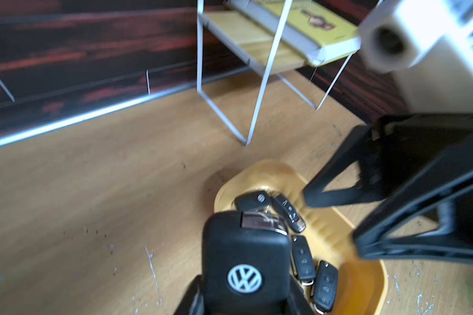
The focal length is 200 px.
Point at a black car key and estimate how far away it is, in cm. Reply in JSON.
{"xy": [323, 293], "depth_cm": 28.7}
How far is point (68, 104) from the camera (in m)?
0.374
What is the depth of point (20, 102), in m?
0.322
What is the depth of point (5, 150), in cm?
32.3
